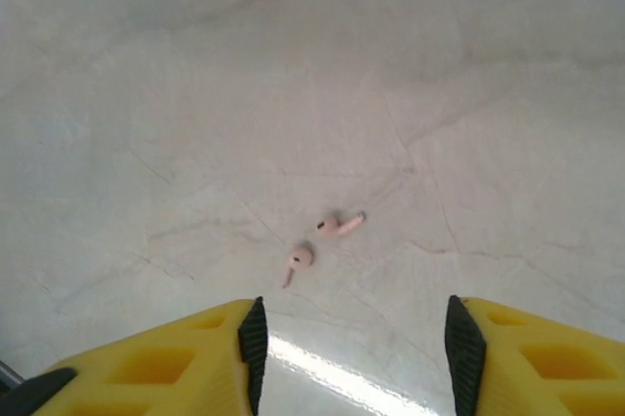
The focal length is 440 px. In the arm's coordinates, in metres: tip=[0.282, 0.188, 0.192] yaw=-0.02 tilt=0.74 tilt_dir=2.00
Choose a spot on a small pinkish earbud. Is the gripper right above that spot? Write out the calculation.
Small pinkish earbud: at (329, 226)
Going straight down, the gripper lands at: (469, 270)
Offset right in the picture ≈ -0.087 m
Offset up in the picture ≈ 0.027 m
Picture right, in the arm's axes = (cos(yaw), sin(yaw)) = (cos(-0.02), sin(-0.02)) = (1.000, -0.020)
Picture up, in the arm's axes = (-sin(yaw), cos(yaw)) = (0.020, 1.000)
Move = offset right × picture right + offset up × picture up = -0.087 × (1.000, -0.020) + 0.027 × (0.020, 1.000) = (-0.086, 0.029) m
New position = tip + move = (0.282, 0.188) + (-0.086, 0.029) = (0.196, 0.217) m
Distance to move = √((-0.086)² + 0.029²) = 0.091 m
Lined up (within 0.02 m)? 0.091 ≥ 0.02, so no
